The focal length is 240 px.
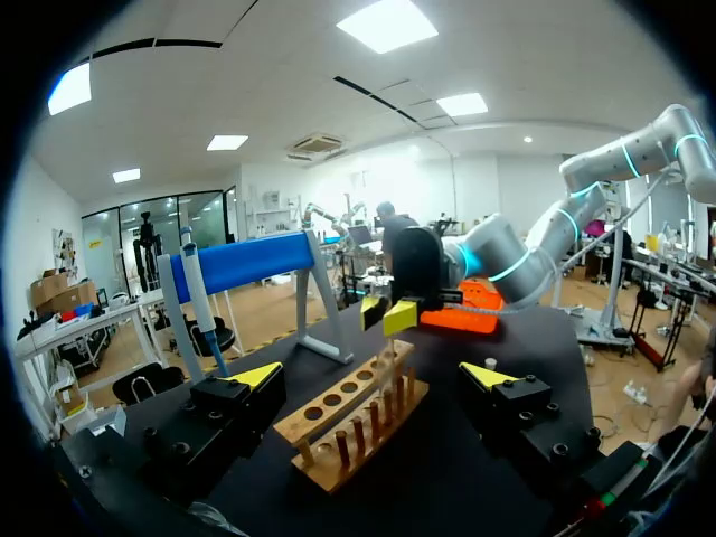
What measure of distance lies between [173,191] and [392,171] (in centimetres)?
543.7

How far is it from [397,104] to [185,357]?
339.5cm

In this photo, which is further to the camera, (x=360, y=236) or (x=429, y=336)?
(x=360, y=236)

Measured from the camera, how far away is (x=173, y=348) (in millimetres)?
1899

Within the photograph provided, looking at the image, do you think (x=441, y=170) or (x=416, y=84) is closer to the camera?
(x=416, y=84)

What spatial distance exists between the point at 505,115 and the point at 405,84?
173.6 cm

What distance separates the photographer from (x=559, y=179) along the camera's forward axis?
343.8 cm

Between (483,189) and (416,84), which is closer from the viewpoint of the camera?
(416,84)

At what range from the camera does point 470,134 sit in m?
3.325

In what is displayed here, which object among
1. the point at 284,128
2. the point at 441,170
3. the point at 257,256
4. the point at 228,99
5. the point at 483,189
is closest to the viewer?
the point at 257,256

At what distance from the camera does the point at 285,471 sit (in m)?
0.214

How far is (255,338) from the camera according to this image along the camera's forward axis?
220.8 cm

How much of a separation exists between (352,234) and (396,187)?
3.865 metres

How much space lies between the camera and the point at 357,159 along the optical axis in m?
4.942

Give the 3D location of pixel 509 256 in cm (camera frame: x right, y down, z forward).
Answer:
(25.0, -4.2, 37.2)

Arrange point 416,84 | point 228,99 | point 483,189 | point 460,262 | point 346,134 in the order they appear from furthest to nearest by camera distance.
point 483,189
point 346,134
point 416,84
point 228,99
point 460,262

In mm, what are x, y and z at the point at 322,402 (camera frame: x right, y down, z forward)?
(-55, 142, 247)

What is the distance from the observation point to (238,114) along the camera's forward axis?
2100 millimetres

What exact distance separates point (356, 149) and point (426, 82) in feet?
8.297

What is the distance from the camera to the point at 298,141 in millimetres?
3525

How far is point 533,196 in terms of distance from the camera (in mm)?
3893

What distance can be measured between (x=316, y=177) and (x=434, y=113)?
3.458 m

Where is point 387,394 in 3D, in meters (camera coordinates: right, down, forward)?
(0.022, 0.144, 0.275)
